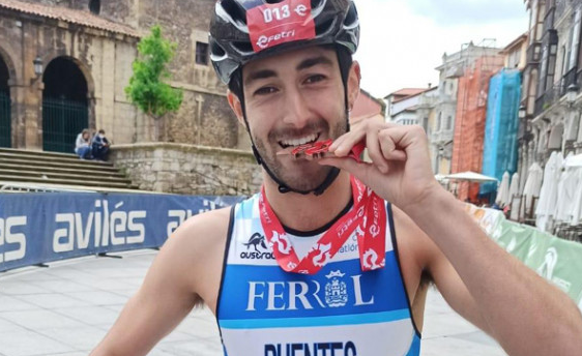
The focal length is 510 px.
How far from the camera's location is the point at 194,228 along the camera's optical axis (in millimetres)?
1783

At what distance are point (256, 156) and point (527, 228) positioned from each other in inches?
322

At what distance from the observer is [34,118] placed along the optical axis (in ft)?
70.5

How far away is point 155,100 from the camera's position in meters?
22.4

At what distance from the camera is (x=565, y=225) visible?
16.3 m

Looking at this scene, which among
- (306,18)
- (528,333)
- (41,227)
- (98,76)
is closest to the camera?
(528,333)

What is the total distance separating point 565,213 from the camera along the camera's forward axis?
45.6 feet

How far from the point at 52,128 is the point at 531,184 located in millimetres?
20477

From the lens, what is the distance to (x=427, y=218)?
1.24m

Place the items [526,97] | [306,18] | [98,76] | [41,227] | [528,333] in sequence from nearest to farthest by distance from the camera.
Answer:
[528,333], [306,18], [41,227], [98,76], [526,97]

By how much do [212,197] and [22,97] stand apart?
1238cm

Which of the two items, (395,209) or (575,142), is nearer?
(395,209)

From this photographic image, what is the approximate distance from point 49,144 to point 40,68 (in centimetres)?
365

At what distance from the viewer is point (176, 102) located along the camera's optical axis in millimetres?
23209

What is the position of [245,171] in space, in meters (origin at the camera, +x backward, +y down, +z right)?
(-21.69, -0.29, -1.92)

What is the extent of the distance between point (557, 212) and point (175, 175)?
12.5 metres

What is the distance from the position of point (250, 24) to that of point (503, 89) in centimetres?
3643

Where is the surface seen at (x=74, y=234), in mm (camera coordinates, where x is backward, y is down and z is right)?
(-10404, 1167, -4479)

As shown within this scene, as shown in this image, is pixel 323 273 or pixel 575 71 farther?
pixel 575 71

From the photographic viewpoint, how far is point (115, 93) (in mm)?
24022

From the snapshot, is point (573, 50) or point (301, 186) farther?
point (573, 50)

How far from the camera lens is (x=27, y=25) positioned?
21116mm

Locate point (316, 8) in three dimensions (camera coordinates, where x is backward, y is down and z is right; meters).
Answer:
(-1.58, -0.52, 0.08)
